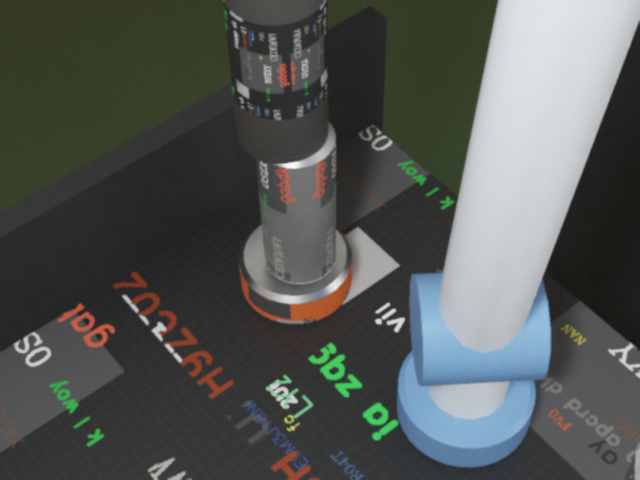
farther from camera (the can seen at (300, 215) vs the spot at (264, 33)): the can seen at (300, 215)
the spot at (9, 158) depth (from camera): 77 inches
distance from camera to the spot at (17, 106): 80 inches
larger camera distance the spot at (523, 356) or the spot at (509, 99): the spot at (523, 356)
farther from camera (the spot at (563, 153) vs the spot at (132, 95)): the spot at (132, 95)
